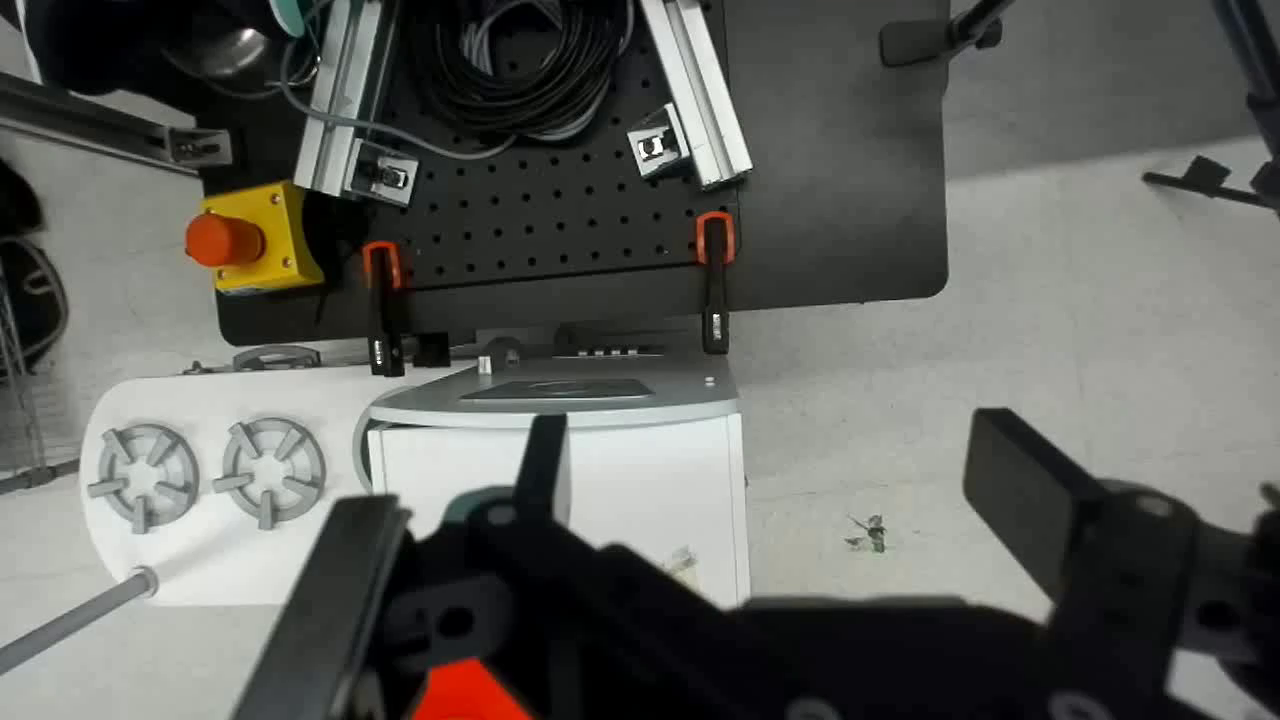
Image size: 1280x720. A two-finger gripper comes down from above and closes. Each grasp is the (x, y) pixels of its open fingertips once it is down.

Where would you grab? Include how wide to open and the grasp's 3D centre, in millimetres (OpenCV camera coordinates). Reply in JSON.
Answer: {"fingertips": [[691, 282], [737, 279]], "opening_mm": 36, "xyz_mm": [59, -61, 569]}

